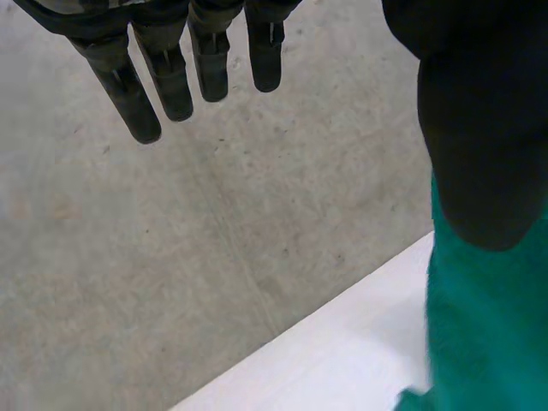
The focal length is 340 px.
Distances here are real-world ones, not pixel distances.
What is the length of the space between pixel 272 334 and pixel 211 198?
1.034 ft

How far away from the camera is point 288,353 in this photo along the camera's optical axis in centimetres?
62.1

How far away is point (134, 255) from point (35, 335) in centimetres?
20.0

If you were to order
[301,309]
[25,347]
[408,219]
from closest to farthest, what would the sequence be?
[25,347] → [301,309] → [408,219]

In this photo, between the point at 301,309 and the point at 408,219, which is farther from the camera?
the point at 408,219

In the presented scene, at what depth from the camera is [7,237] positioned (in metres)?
0.556

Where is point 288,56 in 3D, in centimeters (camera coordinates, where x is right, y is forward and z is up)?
(3.3, 78.1, 35.6)

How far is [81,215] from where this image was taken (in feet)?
1.967

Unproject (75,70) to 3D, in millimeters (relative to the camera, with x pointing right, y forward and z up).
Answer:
(-367, 614, 254)

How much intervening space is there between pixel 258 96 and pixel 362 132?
10.98 inches

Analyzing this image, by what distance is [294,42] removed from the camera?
0.790 m

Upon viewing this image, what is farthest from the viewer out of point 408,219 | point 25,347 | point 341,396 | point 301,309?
point 408,219

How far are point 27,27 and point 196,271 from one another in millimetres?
534

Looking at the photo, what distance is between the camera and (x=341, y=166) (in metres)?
0.808

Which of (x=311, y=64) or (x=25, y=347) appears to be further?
(x=311, y=64)

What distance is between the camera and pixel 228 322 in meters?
0.680

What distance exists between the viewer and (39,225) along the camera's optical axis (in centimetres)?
57.5

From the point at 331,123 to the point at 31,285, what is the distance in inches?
27.06

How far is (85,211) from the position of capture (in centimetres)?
60.2

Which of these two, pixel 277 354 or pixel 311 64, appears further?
pixel 311 64

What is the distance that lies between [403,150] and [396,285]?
38.0cm

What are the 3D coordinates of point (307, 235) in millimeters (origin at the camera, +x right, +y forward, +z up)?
(74, 761, -60)

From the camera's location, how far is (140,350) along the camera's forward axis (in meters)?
0.617
